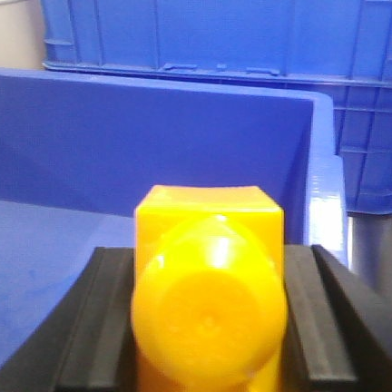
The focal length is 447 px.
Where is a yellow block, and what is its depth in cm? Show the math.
Location: (208, 269)
Opposite edges: (133, 289), (284, 289)
Size in the image = 284 - 133 = 151 px
Actual size ~ 2.8 cm
Depth = focal length * actual size / size in the image = 447 * 2.8 / 151 = 8.3 cm
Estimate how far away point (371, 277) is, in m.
0.450
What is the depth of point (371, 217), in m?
0.532
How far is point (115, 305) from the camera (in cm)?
9.1
